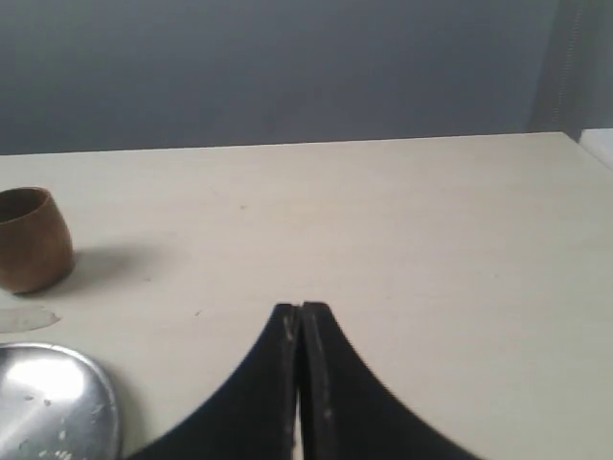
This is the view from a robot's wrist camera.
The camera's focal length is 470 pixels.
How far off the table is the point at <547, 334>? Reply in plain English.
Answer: It's 0 millimetres up.
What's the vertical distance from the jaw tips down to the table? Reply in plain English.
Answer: I'd estimate 184 millimetres.
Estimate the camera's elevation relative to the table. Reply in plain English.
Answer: The camera is at 275 millimetres.
